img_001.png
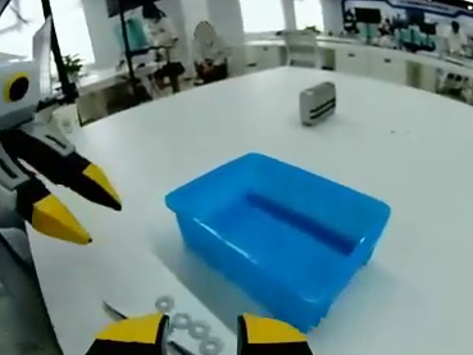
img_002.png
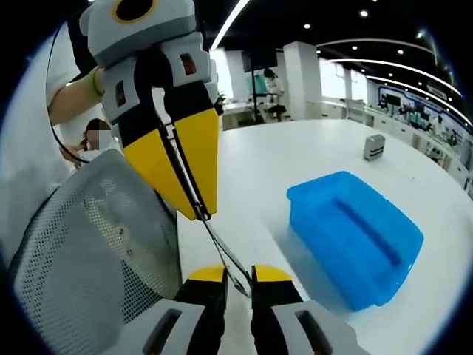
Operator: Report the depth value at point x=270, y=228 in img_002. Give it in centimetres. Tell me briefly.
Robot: It's about 20.4 centimetres away.
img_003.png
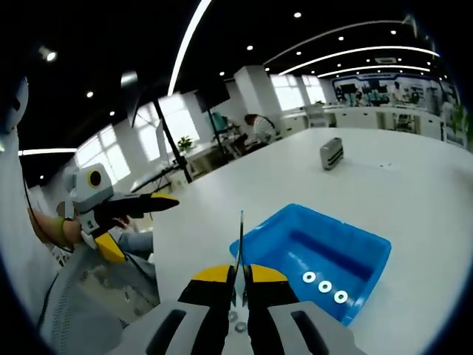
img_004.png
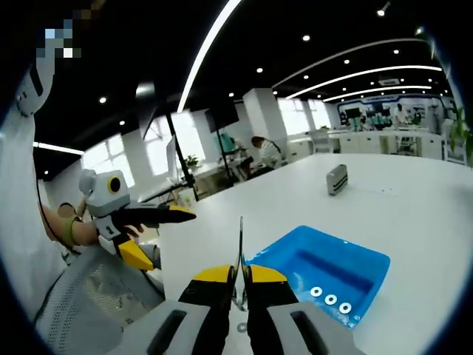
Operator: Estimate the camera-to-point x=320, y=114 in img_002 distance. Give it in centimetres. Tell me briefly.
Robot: About 281.2 centimetres.
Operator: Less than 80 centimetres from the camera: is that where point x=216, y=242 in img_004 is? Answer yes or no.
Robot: Yes
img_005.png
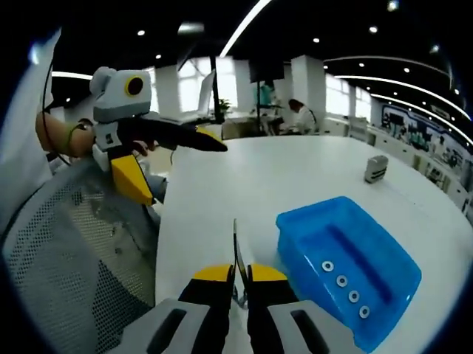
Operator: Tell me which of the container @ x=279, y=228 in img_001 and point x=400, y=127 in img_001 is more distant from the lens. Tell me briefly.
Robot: Point x=400, y=127 in img_001 lies farther out.
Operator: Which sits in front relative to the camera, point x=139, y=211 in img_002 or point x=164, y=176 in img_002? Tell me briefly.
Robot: It looks like point x=164, y=176 in img_002 is nearer.
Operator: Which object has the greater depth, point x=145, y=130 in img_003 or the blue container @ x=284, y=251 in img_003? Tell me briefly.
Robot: It would be point x=145, y=130 in img_003.
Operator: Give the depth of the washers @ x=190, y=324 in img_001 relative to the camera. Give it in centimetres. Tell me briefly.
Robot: It's about 18.0 centimetres away.
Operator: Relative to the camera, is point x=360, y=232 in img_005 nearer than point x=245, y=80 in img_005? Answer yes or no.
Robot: Yes
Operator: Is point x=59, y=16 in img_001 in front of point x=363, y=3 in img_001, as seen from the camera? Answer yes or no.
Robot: Yes
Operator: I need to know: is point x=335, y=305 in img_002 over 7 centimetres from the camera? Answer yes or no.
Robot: Yes
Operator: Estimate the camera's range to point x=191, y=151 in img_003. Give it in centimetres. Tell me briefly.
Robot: 252.5 centimetres or so.
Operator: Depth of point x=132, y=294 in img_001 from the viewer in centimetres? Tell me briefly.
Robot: Its depth is about 20.4 centimetres.
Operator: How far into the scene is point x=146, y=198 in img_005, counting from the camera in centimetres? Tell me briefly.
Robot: Roughly 9.9 centimetres.
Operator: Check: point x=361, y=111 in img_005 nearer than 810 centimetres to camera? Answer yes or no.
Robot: Yes
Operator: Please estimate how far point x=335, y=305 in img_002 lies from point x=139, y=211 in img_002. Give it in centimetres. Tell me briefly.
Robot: ~26.5 centimetres
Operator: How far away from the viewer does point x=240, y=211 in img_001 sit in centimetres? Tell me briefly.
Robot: 29.2 centimetres.
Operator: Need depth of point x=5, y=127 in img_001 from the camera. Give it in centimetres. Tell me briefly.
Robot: That's 16.6 centimetres.
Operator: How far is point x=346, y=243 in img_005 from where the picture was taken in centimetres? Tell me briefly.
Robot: The depth is 16.8 centimetres.
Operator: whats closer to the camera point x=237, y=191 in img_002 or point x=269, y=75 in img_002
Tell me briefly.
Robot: That would be point x=237, y=191 in img_002.
